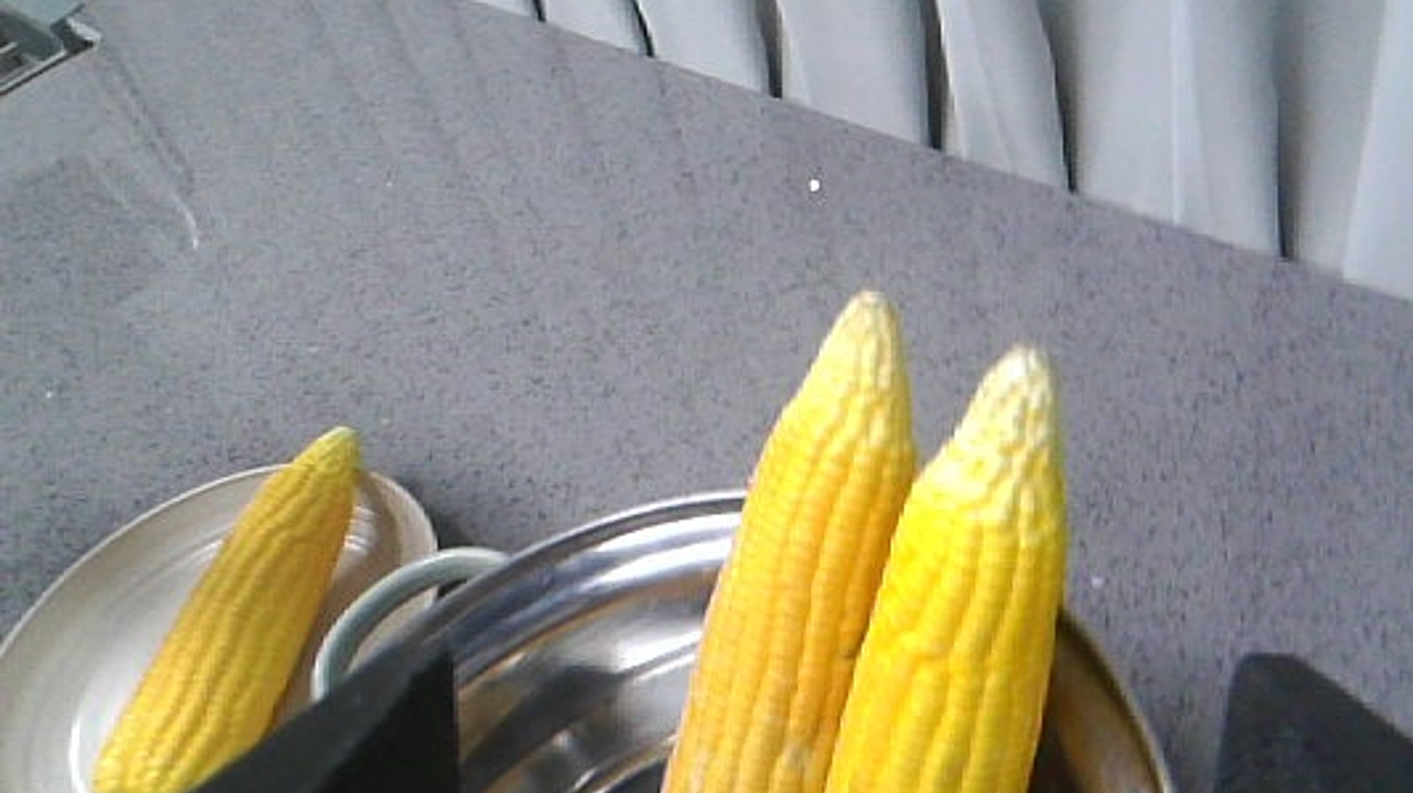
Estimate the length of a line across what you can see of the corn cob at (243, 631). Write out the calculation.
Physical size ~ 4.9 cm
Edges: (190, 600), (295, 661)
Size in the image = sqrt((295 - 190)**2 + (661 - 600)**2) = 121 px
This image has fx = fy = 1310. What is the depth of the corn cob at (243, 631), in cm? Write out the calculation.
Distance from the camera = focal length * physical size / size in the image = 1310 * 4.9 / 121 = 53.0 cm
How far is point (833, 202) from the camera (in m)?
0.712
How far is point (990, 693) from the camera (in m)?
0.294
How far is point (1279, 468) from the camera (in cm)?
52.2
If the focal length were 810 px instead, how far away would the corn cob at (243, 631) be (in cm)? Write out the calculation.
Distance from the camera = focal length * physical size / size in the image = 810 * 4.9 / 121 = 32.8 cm
